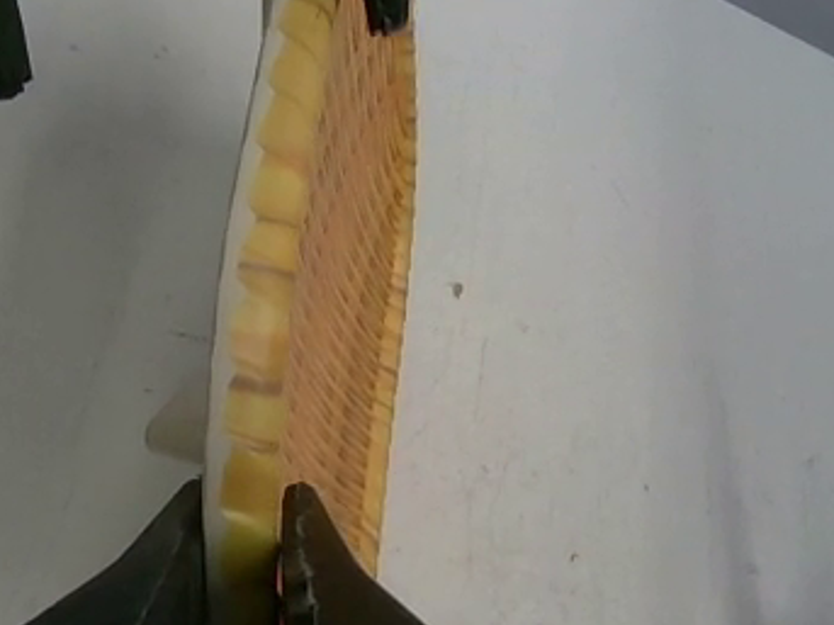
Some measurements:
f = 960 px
Depth-wise, along the approach, the yellow woven plate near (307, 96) lies in front of the fingers by three centimetres.
